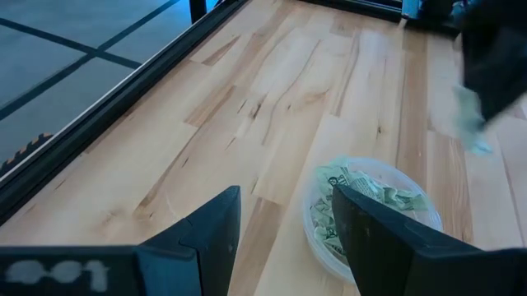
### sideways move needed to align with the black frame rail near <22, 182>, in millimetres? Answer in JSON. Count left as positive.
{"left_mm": 233}

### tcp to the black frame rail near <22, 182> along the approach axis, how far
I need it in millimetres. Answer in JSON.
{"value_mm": 120}

